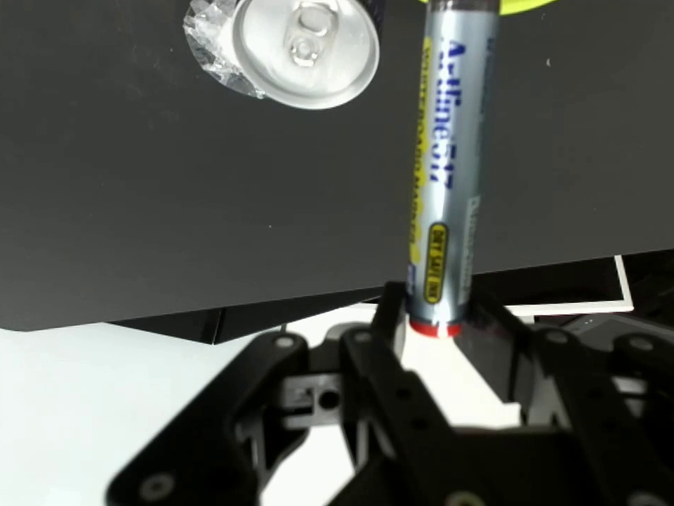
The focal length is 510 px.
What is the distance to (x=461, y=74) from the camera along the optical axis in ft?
0.420

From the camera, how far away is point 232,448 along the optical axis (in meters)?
0.088

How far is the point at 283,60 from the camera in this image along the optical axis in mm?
188

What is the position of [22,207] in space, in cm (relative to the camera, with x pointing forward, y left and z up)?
(48.6, 29.5, 4.2)

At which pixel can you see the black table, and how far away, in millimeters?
(135, 176), 425 millimeters

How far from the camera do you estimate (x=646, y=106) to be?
0.314 metres

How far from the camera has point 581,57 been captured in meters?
0.292

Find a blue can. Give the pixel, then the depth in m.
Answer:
(311,53), 0.184 m

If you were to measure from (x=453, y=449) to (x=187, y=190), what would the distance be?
0.392 meters

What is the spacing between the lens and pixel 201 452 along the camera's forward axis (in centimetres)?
8.7

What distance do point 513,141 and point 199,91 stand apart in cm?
21.3

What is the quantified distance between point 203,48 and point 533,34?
18.2 cm

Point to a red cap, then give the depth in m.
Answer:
[436,330], 0.156 m

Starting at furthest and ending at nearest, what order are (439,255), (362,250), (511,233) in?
(362,250), (511,233), (439,255)

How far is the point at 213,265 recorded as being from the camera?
53.6 cm

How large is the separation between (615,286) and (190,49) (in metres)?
0.979

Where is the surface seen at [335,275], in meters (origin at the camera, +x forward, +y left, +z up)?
(0.527, 0.002, -0.023)

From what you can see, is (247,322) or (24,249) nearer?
(24,249)

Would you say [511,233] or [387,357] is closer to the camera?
[387,357]

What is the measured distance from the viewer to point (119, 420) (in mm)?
1038
